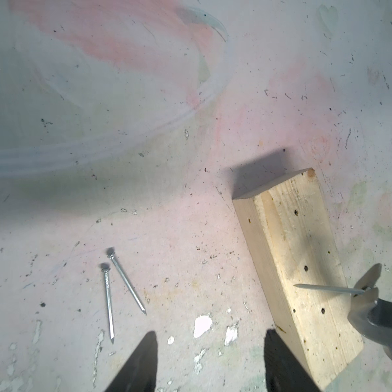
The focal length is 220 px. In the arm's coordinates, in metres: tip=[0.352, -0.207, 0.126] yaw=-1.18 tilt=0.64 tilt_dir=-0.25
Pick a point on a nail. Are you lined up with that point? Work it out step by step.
Nail: pixel (328, 289)
Spot straight below the gripper: (159, 273)
Offset right in the picture ≈ 0.156 m
Offset up in the picture ≈ -0.019 m
Picture right, in the arm's axes = (cos(yaw), sin(yaw)) = (cos(-1.18), sin(-1.18)) = (0.381, -0.925)
Picture up, in the arm's axes = (-sin(yaw), cos(yaw)) = (0.925, 0.381)
Move = offset right · picture right + offset up · picture up = 0.156 · (0.381, -0.925) + (-0.019) · (0.925, 0.381) = (0.042, -0.152) m
New position = tip + move = (0.352, -0.207) + (0.042, -0.152) = (0.394, -0.359) m
Distance to move = √(0.042² + (-0.152)²) = 0.158 m
Lined up (within 0.02 m)? 0.158 ≥ 0.02, so no
